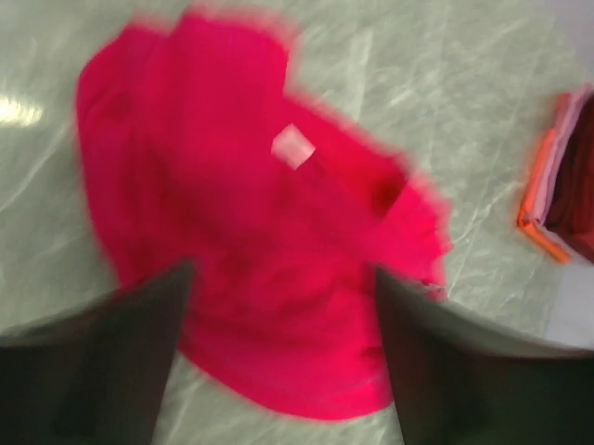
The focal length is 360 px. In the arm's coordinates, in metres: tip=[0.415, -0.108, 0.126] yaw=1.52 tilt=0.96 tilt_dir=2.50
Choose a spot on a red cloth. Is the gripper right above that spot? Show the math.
Red cloth: at (184, 107)
Where the gripper would land: (210, 243)
Offset right in the picture ≈ -0.011 m
Offset up in the picture ≈ 0.073 m
Picture right, in the arm's axes = (cos(yaw), sin(yaw)) = (cos(1.52), sin(1.52)) = (0.051, 0.999)
Picture up, in the arm's axes = (-sin(yaw), cos(yaw)) = (-0.999, 0.051)
Move = offset right × picture right + offset up × picture up = -0.011 × (0.051, 0.999) + 0.073 × (-0.999, 0.051) = (-0.073, -0.007) m
New position = tip + move = (0.415, -0.108) + (-0.073, -0.007) = (0.342, -0.115) m
Distance to move = √((-0.073)² + (-0.007)²) = 0.073 m
Lined up (within 0.02 m)? 0.073 ≥ 0.02, so no
